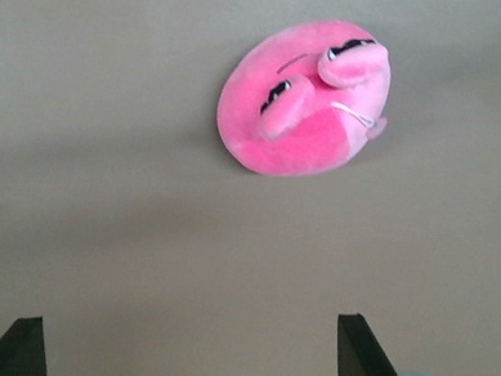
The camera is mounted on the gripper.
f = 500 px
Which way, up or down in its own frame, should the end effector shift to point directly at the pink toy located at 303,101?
up

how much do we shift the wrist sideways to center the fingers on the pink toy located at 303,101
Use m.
right by 0.081 m

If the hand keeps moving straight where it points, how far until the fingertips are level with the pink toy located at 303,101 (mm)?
approx. 272 mm

